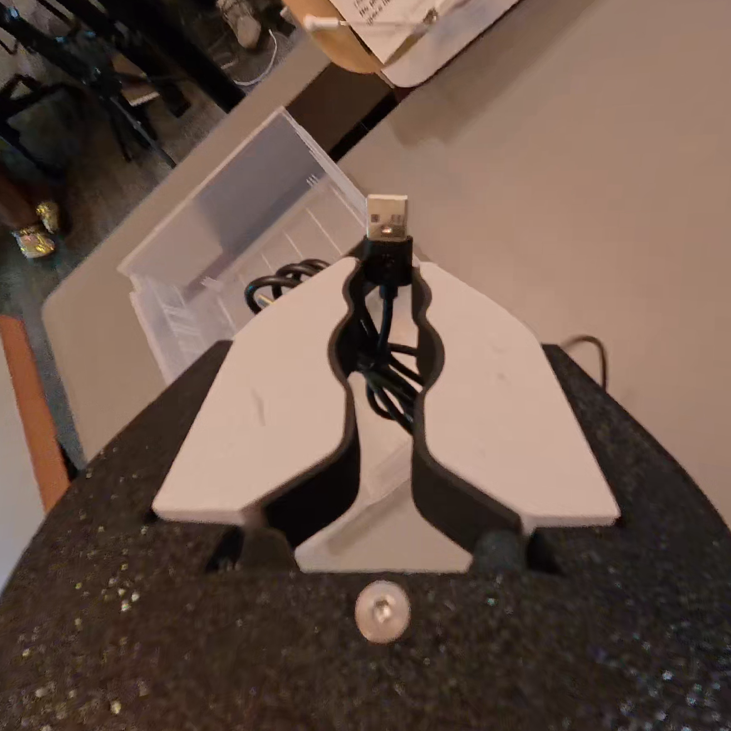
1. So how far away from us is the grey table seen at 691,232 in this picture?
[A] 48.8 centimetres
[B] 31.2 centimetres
[B]
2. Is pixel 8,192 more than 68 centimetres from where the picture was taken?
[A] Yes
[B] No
[A]
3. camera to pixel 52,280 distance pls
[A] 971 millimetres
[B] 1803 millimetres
[B]
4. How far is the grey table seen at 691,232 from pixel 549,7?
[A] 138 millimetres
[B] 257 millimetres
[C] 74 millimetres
[B]
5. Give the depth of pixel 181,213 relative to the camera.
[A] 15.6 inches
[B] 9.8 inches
[A]
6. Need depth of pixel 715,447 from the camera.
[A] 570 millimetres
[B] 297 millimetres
[B]
